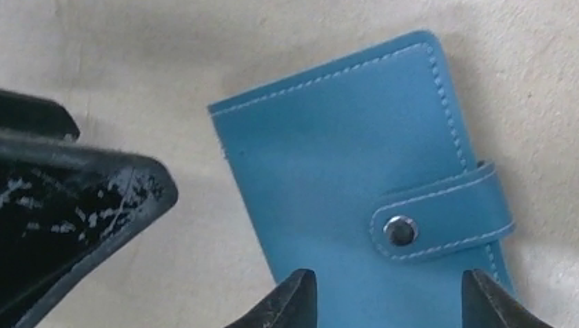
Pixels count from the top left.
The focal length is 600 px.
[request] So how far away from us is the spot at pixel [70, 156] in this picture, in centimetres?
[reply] 13.4
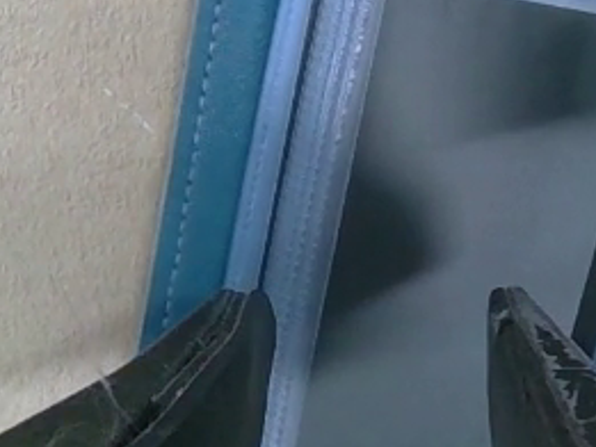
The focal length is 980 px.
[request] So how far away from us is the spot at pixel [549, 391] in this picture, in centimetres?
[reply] 9.8
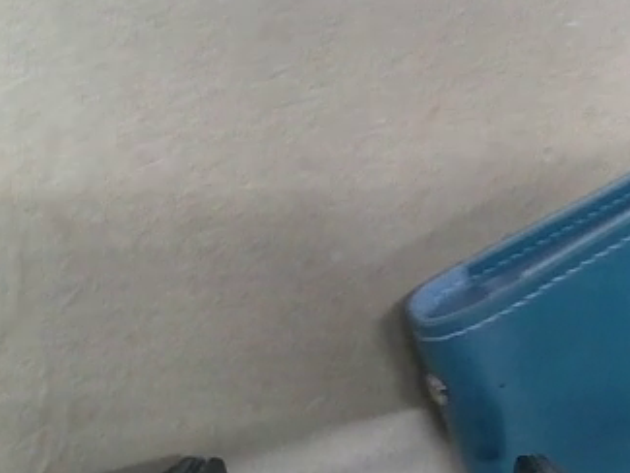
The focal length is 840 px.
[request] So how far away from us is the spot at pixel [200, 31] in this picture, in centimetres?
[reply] 13.2
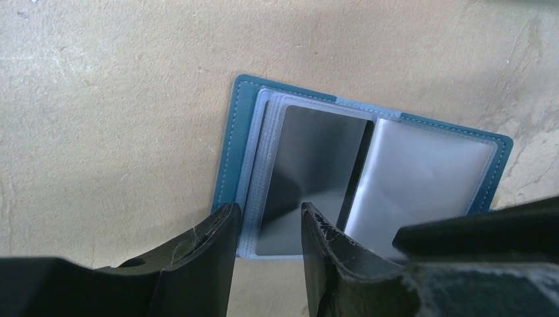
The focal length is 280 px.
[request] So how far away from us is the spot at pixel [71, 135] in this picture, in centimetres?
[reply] 12.4
